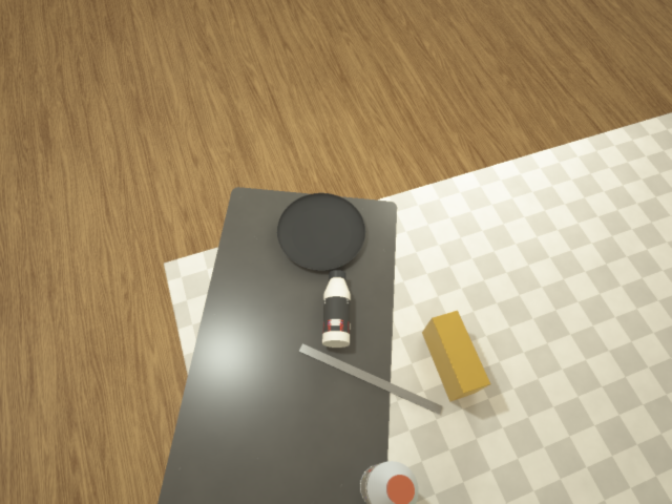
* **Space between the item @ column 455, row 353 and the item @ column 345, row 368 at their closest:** 1.5 centimetres
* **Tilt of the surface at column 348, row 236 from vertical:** 87 degrees
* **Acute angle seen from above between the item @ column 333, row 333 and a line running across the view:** 89 degrees
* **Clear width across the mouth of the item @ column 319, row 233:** 16.4 centimetres
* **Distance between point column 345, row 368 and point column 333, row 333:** 6.5 centimetres
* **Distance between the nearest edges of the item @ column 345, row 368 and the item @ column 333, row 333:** 1.2 centimetres
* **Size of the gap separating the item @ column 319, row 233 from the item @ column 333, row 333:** 1.1 centimetres
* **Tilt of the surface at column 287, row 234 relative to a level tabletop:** 17 degrees
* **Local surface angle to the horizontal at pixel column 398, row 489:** 0 degrees
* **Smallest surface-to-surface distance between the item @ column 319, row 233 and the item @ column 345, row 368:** 13.3 centimetres
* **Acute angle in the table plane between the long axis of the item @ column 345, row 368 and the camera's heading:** 69 degrees
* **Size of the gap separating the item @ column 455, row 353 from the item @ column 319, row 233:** 17.7 centimetres
